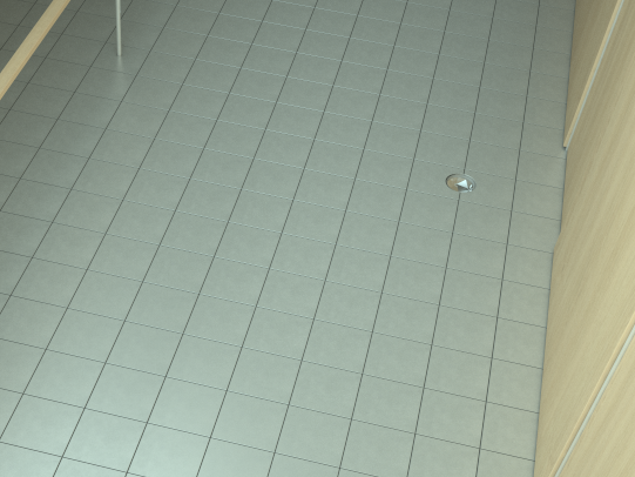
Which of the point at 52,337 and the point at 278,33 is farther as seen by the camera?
the point at 278,33

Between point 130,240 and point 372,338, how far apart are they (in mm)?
1514

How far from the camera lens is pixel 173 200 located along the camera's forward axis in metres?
6.14

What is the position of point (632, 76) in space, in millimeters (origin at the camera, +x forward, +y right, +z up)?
(5261, 1480, 716)

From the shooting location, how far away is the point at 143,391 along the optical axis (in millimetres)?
4939

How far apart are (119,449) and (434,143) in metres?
3.21

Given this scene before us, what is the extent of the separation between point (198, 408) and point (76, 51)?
3.33 m

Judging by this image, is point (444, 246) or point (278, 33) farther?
point (278, 33)

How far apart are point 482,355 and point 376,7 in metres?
3.57

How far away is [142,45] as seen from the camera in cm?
742

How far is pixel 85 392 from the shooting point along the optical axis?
4884mm

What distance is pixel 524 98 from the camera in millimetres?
7417

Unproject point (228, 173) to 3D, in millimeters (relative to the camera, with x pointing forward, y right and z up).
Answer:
(6403, -555, 380)

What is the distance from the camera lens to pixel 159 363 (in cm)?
510

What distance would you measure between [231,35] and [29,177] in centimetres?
212

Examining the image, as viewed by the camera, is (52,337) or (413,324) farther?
(413,324)

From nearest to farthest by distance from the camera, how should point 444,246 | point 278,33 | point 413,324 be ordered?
point 413,324, point 444,246, point 278,33

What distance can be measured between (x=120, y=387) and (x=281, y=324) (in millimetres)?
968

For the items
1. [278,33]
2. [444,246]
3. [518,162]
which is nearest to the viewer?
[444,246]

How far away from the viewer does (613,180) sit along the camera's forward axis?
16.3 ft

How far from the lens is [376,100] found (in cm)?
720

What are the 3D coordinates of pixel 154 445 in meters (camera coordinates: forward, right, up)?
(4.68, -0.78, -0.97)

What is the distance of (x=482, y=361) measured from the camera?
17.7 ft
